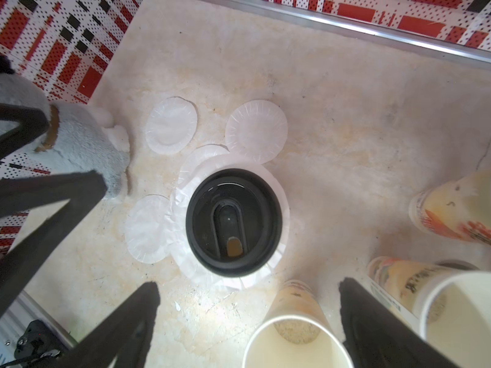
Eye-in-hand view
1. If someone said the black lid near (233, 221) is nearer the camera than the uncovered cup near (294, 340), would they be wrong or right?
right
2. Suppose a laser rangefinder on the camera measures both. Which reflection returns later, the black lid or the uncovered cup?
the uncovered cup
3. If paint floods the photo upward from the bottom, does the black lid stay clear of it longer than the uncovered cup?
yes
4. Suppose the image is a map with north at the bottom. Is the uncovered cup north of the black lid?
yes
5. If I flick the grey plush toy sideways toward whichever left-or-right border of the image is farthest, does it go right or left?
right
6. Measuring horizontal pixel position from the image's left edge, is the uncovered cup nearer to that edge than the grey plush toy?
no
